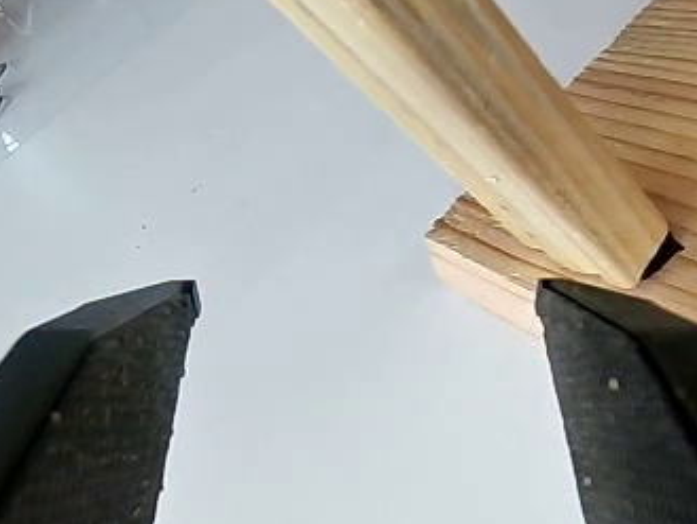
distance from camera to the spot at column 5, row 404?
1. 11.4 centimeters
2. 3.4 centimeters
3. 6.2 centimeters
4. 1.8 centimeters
3.
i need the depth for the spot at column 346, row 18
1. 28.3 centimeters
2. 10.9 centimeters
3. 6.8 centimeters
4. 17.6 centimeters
2.
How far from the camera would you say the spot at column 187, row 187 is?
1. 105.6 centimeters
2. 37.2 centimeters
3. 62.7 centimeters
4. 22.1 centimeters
2.
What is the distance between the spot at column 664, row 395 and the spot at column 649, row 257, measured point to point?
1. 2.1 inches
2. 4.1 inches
2.
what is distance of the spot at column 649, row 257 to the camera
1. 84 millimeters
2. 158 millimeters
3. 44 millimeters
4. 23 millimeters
2.
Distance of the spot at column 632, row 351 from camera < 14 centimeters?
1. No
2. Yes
2.
